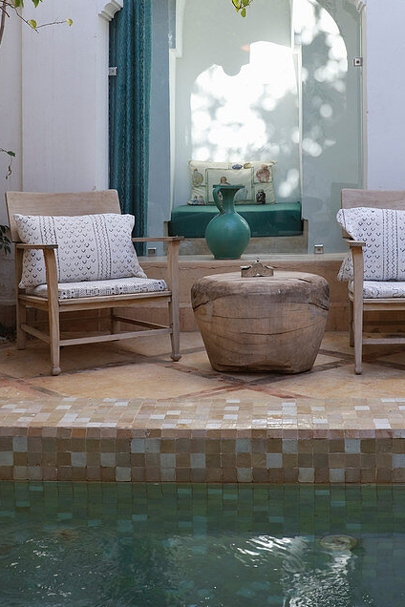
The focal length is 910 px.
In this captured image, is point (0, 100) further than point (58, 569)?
Yes

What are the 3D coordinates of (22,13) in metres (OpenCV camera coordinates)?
(-1.11, -1.79, 5.55)

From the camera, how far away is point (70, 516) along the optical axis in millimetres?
3011

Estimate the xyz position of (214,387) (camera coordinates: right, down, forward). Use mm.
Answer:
(54, 375, 4098)

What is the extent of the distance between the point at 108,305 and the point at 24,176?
1.54 meters

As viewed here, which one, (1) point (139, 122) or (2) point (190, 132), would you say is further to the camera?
(2) point (190, 132)

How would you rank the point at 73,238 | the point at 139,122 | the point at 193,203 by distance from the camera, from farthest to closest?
the point at 193,203, the point at 139,122, the point at 73,238

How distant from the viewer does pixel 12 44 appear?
560cm

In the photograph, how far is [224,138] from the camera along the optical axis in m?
8.49

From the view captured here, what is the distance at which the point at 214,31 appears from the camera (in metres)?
8.38

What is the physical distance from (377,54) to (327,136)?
4.68ft

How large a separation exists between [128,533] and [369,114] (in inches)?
141

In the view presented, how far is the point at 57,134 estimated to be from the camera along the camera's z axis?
5642 millimetres

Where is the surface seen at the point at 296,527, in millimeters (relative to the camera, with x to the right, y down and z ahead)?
(294, 693, 2876)

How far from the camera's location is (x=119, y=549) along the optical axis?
2754mm

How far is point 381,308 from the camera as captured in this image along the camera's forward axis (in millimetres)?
4358

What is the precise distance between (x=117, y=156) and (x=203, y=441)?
3197mm

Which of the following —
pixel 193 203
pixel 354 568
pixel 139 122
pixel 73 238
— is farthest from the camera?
pixel 193 203

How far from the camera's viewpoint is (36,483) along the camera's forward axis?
3.28 metres

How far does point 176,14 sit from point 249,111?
114cm

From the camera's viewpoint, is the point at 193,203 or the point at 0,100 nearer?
the point at 0,100

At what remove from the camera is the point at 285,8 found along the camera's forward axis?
327 inches

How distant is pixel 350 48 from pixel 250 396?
3771 millimetres
